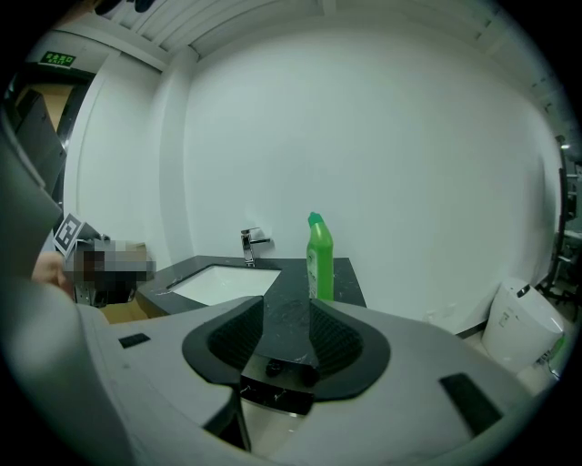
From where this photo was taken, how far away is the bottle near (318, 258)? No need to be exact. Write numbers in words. Twenty-six centimetres.
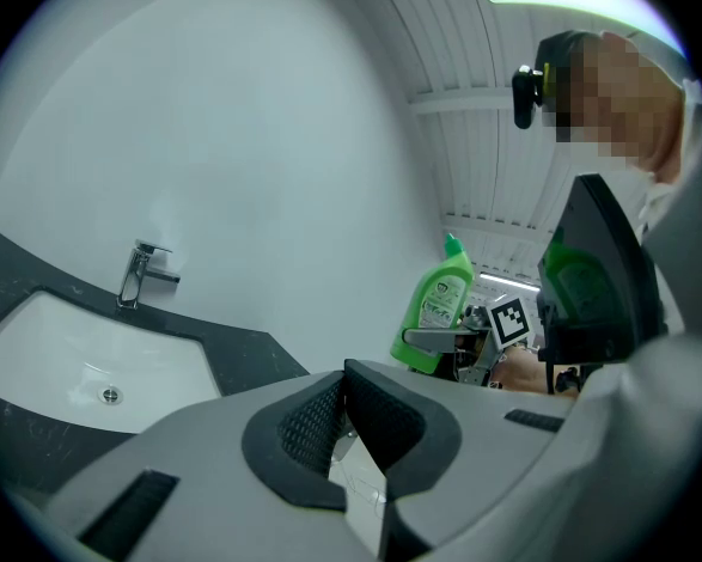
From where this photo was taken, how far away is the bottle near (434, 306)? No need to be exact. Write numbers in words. Twenty-seven centimetres.
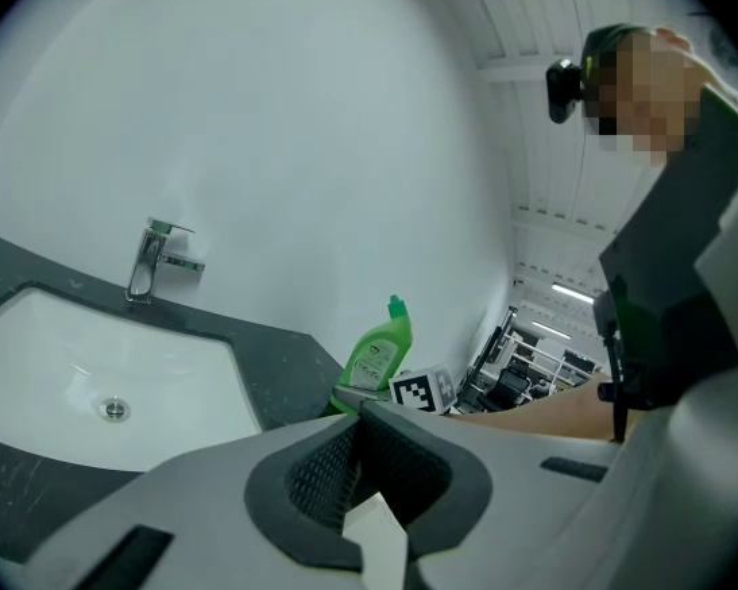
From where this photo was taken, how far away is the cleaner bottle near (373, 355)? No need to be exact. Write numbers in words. Thirty-three centimetres.
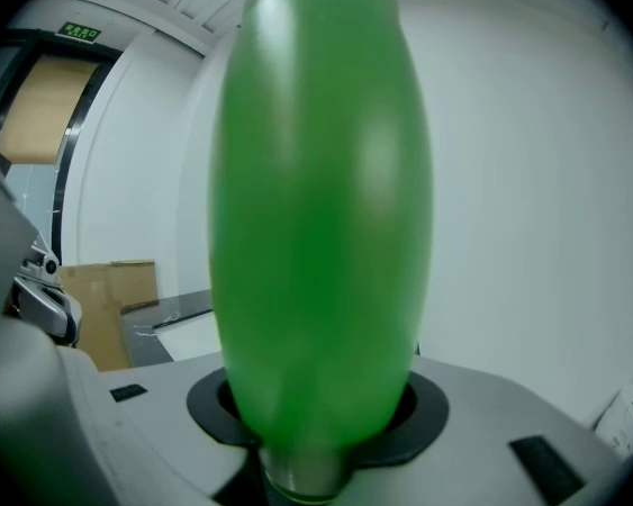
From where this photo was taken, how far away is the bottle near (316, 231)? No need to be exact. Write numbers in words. Three centimetres.
